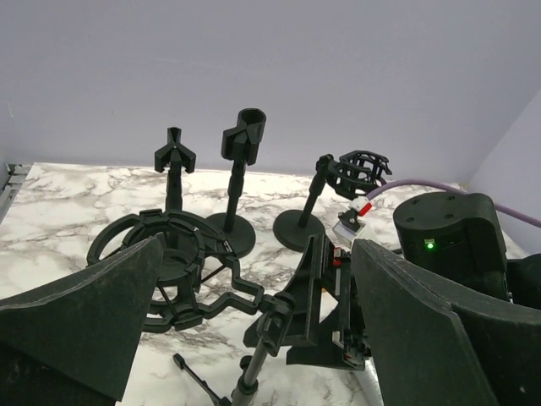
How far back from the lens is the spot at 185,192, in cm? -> Around 70.3 centimetres.
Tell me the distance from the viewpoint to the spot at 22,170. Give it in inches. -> It's 26.2 inches away.
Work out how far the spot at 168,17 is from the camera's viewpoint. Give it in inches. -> The depth is 21.9 inches.
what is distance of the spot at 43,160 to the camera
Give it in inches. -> Approximately 27.0 inches.
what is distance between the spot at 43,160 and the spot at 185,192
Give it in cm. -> 30.4 centimetres
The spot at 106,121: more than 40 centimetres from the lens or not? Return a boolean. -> True
